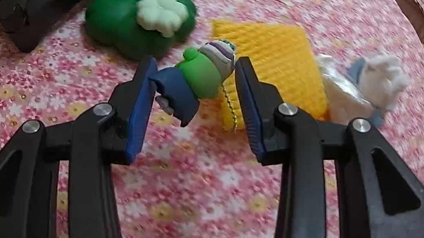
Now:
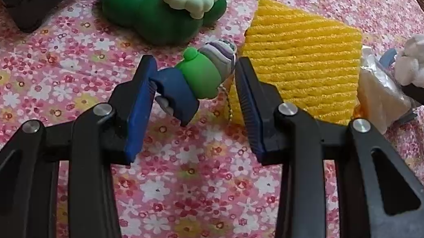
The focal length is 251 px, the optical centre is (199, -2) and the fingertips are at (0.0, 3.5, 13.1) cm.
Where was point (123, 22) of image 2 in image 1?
[105, 41]
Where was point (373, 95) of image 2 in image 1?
[334, 100]
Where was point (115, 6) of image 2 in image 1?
[98, 28]
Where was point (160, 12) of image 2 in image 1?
[135, 32]
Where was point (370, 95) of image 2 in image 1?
[331, 100]
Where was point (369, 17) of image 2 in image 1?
[341, 23]
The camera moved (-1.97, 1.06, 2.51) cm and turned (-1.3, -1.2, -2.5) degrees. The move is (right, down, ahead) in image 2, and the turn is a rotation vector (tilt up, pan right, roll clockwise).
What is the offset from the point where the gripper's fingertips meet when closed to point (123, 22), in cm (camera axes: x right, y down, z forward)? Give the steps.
In image 1: (105, 41)
Lens distortion: too large to triangulate
Estimated depth ≈ 16.4 cm
Right of the camera = (x - centre x) * depth / focal length = (123 - 199) * 16.4 / 251 = -5.0 cm
Down from the camera = (y - centre y) * depth / focal length = (22 - (-2)) * 16.4 / 251 = 1.6 cm
From the fingertips = (right, down, depth) - fingertips = (-5.0, 1.6, 16.4) - (0.0, 3.5, 13.1) = (-5.0, -1.9, 3.3) cm
Between the fingers? no
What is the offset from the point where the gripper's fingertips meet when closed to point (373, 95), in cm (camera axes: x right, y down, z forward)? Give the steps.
In image 1: (334, 100)
Lens distortion: too large to triangulate
Estimated depth ≈ 13.6 cm
Right of the camera ≈ 12.4 cm
Down from the camera ≈ 6.9 cm
From the fingertips = (right, down, depth) - fingertips = (12.4, 6.9, 13.6) - (0.0, 3.5, 13.1) = (12.4, 3.4, 0.5) cm
Between the fingers? no
